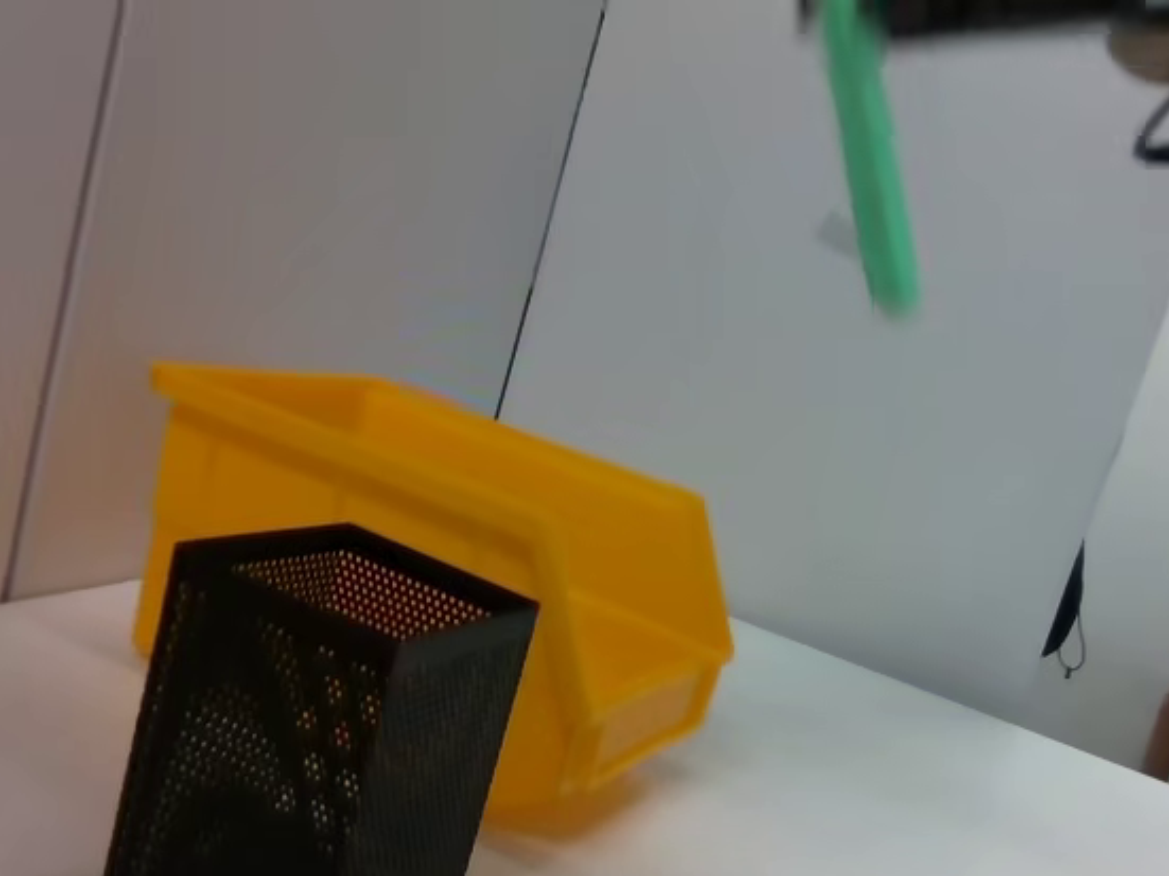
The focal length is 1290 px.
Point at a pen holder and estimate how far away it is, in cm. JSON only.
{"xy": [312, 764], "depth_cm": 32.3}
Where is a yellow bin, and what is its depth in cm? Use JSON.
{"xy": [605, 552], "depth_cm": 57.2}
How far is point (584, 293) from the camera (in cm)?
88.3
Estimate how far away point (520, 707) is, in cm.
44.9
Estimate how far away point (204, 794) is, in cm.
33.5
